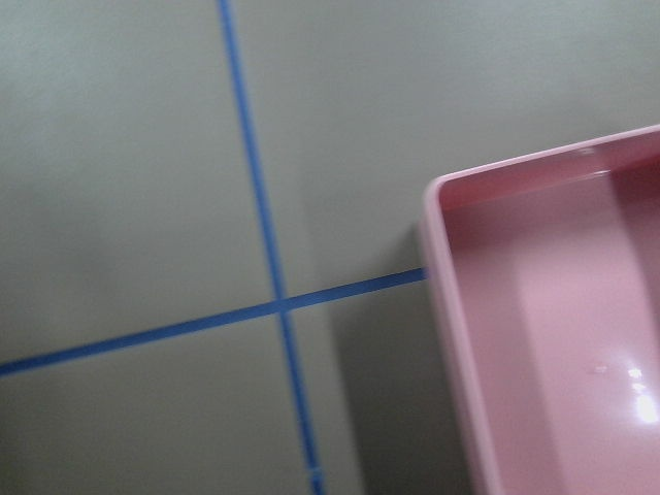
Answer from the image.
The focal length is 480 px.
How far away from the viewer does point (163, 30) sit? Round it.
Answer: Roughly 41cm
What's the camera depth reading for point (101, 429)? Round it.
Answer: Roughly 39cm
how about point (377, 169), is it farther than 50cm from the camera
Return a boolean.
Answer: False
